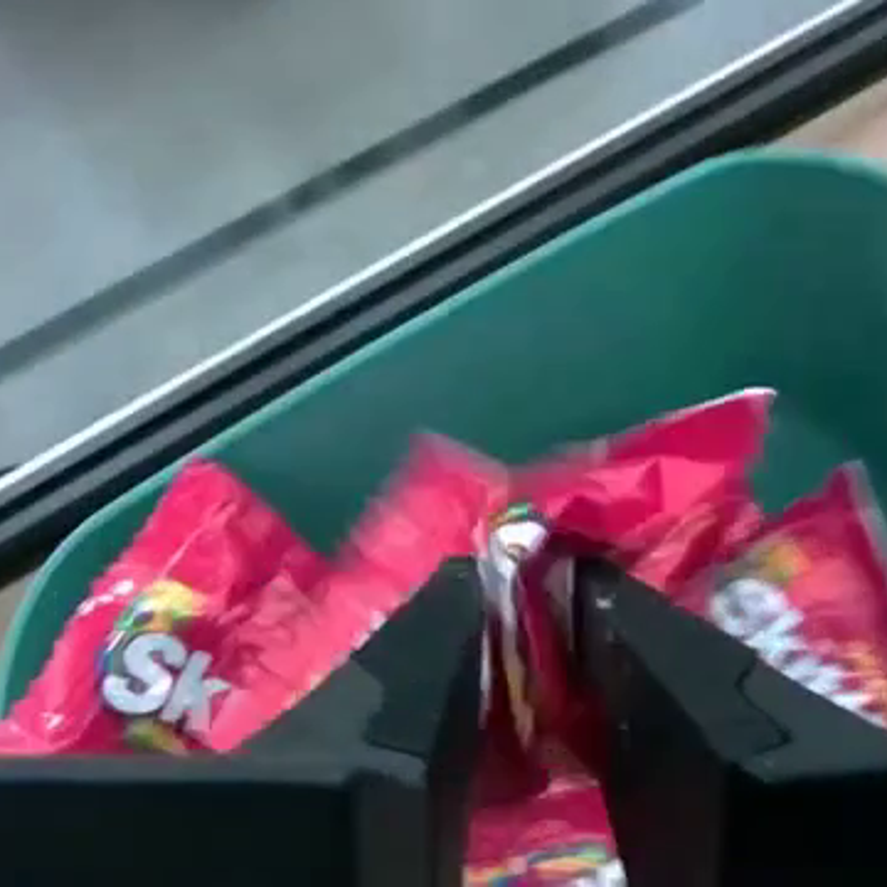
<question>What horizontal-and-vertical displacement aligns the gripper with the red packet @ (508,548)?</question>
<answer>Left 0 cm / up 1 cm.</answer>
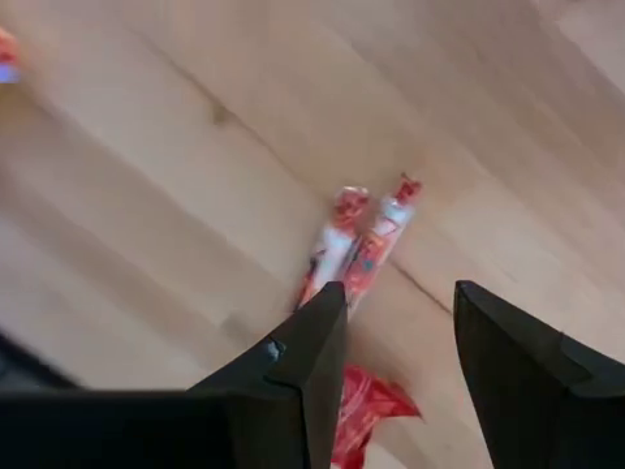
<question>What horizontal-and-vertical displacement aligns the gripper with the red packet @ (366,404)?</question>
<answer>Left 1 cm / down 7 cm.</answer>
